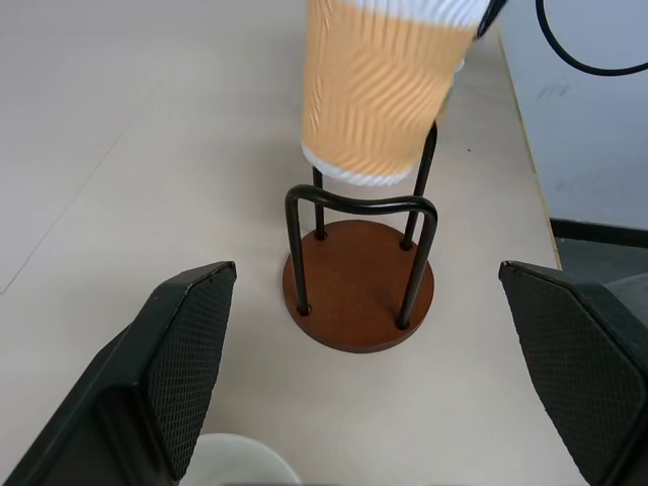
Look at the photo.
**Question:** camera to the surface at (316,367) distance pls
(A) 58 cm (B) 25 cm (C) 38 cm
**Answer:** B

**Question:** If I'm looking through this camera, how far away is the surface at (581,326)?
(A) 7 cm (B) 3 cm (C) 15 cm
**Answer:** A

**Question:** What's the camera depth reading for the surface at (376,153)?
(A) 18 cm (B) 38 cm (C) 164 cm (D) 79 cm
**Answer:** A

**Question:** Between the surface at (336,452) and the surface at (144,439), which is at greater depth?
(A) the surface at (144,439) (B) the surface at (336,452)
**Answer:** B

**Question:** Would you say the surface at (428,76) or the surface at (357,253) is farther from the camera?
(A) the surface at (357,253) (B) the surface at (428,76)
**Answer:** A

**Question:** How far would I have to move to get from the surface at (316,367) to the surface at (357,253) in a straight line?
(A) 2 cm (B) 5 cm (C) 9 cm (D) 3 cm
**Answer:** C

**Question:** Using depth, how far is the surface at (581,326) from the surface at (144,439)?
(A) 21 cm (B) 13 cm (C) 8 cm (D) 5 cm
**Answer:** C

